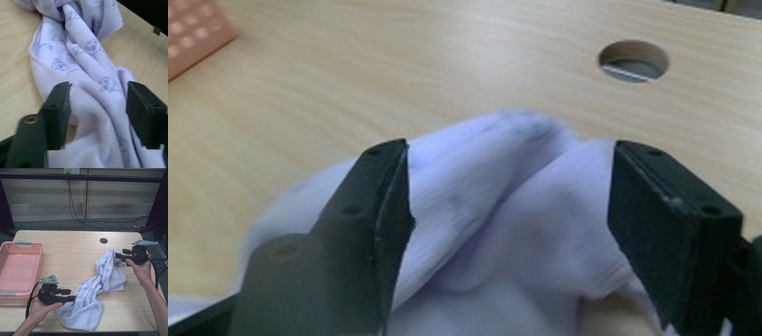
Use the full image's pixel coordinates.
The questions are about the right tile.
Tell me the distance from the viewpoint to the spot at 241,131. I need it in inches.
About 12.9 inches.
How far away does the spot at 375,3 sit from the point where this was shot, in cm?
About 42.2 centimetres.
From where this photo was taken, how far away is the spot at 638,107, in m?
About 0.279 metres.
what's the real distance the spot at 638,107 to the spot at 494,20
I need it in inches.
About 6.1 inches.
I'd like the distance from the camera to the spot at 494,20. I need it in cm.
About 36.9 centimetres.
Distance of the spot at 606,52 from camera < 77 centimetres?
Yes.
